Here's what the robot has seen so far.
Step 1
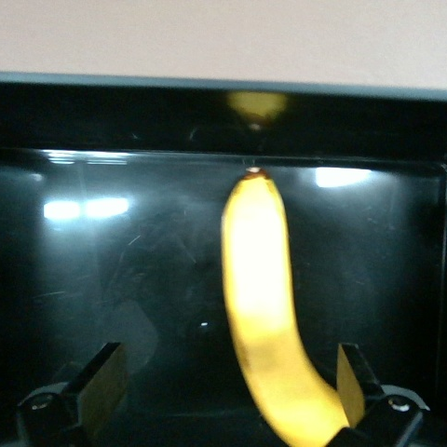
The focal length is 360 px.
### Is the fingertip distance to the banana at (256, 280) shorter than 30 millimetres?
No.

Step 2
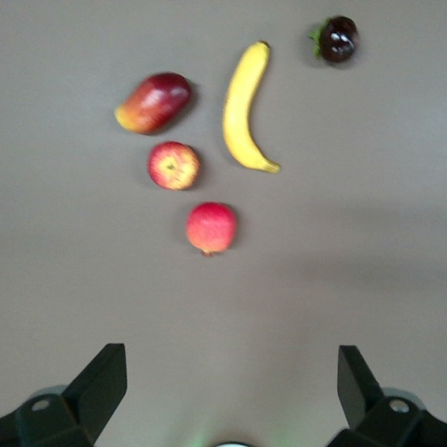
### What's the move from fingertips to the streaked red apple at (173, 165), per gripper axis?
110 millimetres to the left, 121 millimetres up, 376 millimetres forward.

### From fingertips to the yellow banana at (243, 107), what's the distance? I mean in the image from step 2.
442 millimetres.

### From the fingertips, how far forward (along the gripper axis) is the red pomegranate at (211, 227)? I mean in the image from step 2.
382 millimetres.

